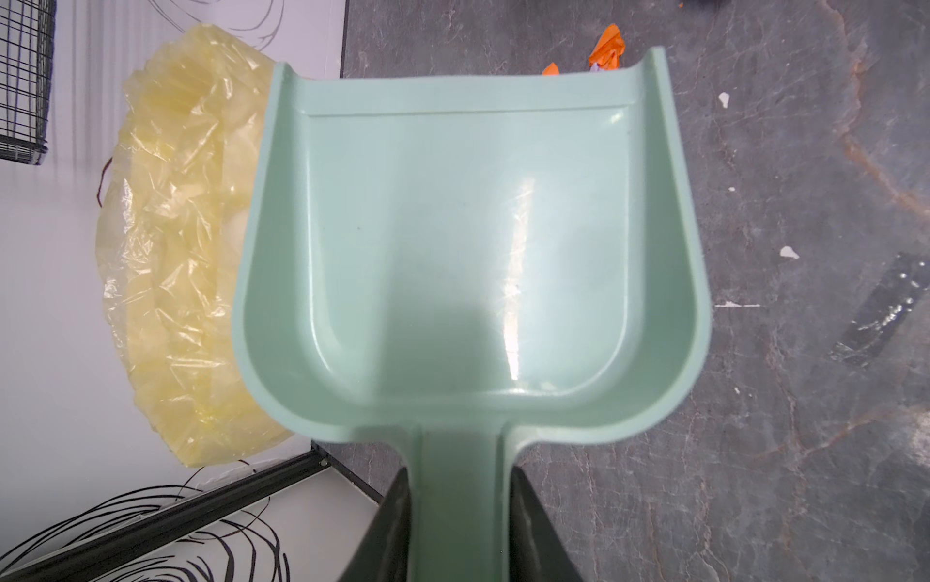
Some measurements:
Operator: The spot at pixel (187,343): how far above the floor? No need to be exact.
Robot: 11 inches
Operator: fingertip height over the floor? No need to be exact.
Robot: 10 inches
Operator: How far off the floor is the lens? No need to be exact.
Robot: 13 inches
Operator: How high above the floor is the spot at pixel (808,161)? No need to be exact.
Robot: 0 inches
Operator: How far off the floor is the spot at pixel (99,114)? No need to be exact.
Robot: 10 inches
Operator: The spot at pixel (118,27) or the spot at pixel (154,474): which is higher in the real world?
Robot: The spot at pixel (118,27)
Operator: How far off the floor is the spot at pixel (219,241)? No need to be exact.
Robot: 10 inches
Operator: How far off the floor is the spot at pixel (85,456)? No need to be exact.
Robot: 11 inches
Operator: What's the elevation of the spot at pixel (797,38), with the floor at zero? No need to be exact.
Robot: 0 inches
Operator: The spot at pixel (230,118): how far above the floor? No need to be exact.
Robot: 10 inches
